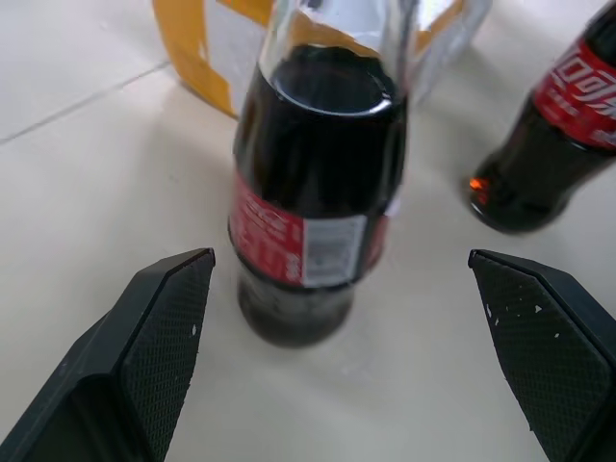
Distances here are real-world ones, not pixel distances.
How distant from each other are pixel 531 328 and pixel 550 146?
0.477ft

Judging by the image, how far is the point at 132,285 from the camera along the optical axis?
73 mm

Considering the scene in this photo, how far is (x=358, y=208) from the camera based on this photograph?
10.3 centimetres

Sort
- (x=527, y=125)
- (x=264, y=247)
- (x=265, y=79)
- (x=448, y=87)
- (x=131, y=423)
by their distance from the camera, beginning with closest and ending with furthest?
(x=131, y=423) → (x=265, y=79) → (x=264, y=247) → (x=527, y=125) → (x=448, y=87)

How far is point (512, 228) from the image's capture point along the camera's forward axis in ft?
0.726

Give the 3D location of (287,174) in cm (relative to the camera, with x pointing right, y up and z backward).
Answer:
(-0.5, 1.5, -9.9)

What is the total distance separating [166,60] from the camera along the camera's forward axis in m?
0.257

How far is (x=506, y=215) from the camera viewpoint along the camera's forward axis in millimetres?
220

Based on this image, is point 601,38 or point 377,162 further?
point 601,38

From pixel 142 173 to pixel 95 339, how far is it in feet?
0.549

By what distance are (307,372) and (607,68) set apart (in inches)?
7.05

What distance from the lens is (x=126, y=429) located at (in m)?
0.061

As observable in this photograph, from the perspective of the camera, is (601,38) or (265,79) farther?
(601,38)

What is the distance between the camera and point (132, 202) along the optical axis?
20.0cm

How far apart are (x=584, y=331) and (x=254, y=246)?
3.46 inches

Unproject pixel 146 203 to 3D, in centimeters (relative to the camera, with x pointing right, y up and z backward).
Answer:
(-8.6, 1.5, -20.1)

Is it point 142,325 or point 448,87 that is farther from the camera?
point 448,87

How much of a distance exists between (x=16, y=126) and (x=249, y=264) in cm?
18.3

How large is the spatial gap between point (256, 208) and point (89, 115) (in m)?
0.176

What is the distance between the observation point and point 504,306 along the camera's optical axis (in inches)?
3.35

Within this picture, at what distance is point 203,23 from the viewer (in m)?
0.199

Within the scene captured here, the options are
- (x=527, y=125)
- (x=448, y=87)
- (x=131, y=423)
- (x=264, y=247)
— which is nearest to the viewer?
(x=131, y=423)

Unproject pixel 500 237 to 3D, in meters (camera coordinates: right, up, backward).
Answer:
(0.113, -0.003, -0.221)
